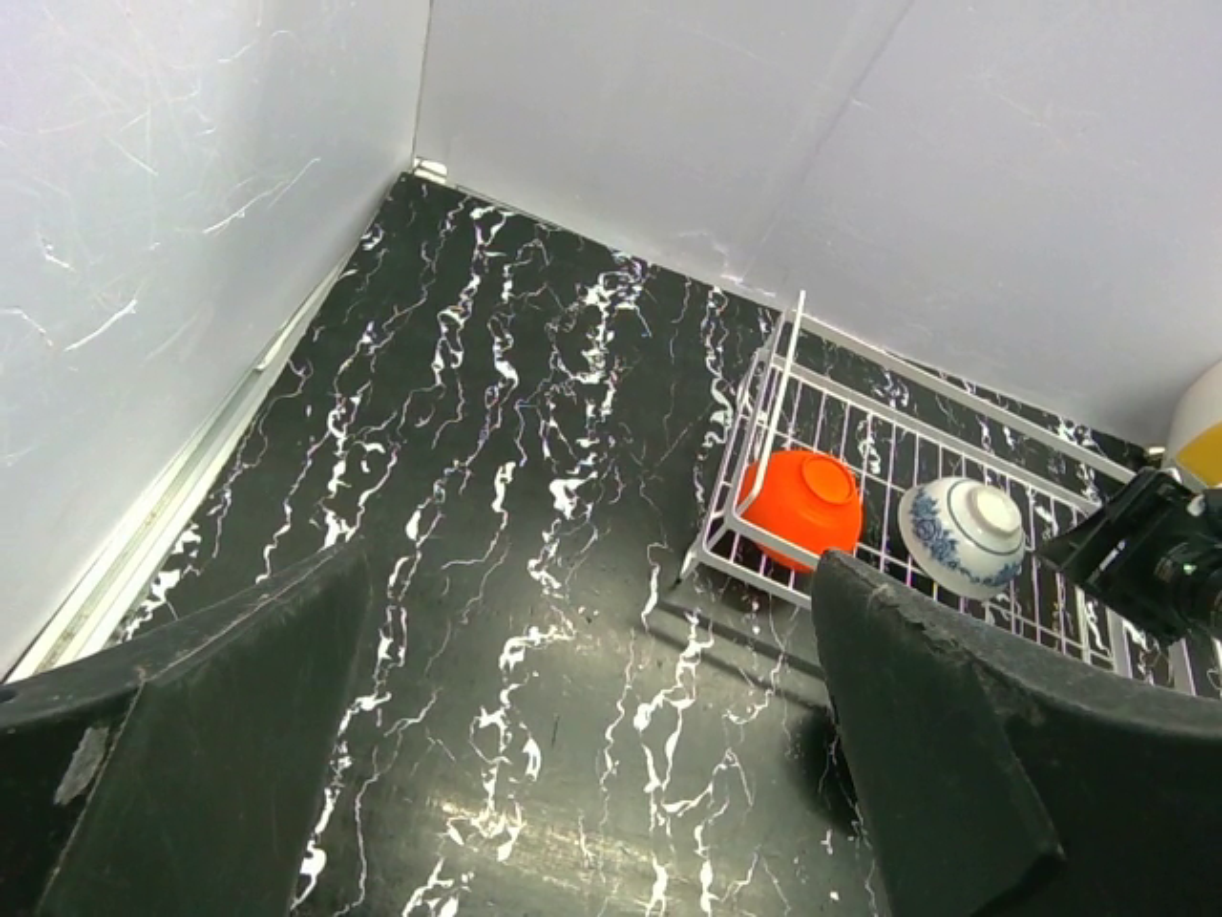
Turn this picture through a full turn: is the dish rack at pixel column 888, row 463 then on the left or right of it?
Right
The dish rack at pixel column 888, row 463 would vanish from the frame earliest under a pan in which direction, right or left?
Left
